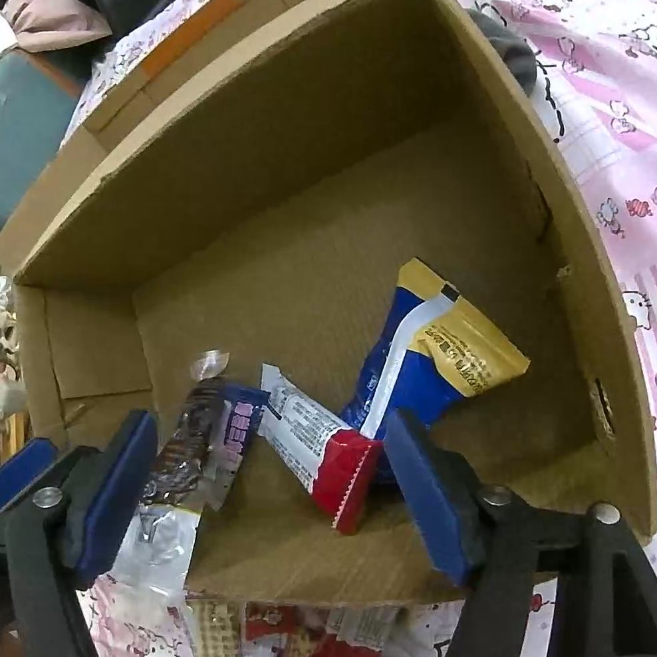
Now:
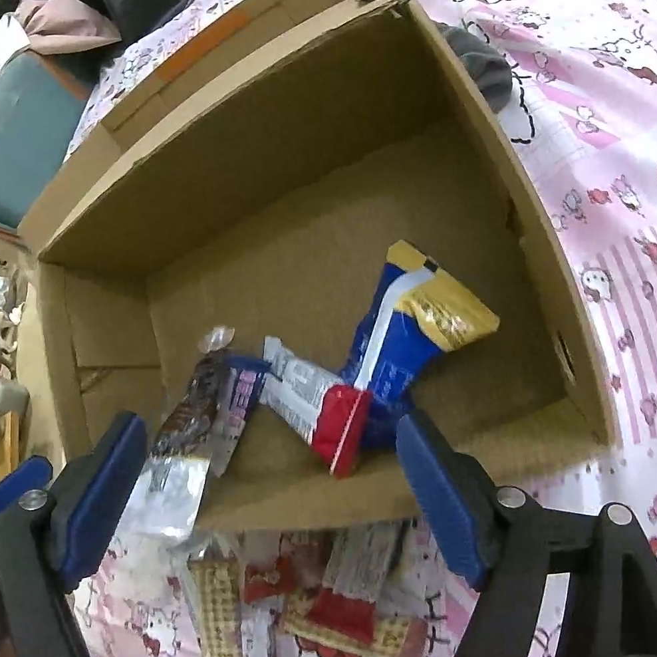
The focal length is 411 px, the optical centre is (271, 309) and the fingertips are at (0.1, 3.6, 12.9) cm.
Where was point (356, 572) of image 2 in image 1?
[361, 623]
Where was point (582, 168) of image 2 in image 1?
[619, 174]
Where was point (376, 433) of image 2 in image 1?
[383, 481]
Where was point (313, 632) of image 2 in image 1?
out of view
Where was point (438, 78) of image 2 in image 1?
[457, 64]
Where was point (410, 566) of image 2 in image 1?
[418, 620]
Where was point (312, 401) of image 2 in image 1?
[314, 447]
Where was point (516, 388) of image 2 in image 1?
[541, 434]
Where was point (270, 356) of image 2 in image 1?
[268, 387]
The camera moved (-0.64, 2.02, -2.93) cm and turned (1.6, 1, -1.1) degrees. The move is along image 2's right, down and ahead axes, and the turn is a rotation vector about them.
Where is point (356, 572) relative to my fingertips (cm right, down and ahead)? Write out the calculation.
Same point in image 1: (361, 623)
Lens distortion: too large to triangulate
Depth ≈ 18.3 cm
Right of the camera ≈ 4.6 cm
Down from the camera ≈ 14.1 cm
From the fingertips = (right, down, depth) − fingertips = (4.6, 14.1, 18.3) − (0.1, 3.6, 12.9) = (4.5, 10.5, 5.4) cm
Is that point where the fingertips would close? no
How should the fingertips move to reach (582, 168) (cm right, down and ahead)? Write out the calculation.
Same point in image 1: (619, 174)
Lens distortion: too large to triangulate
Depth ≈ 17.3 cm
Right of the camera ≈ 17.6 cm
Down from the camera ≈ -8.0 cm
From the fingertips = (right, down, depth) − fingertips = (17.6, -8.0, 17.3) − (0.1, 3.6, 12.9) = (17.5, -11.6, 4.4) cm
Is that point where the fingertips would close? no
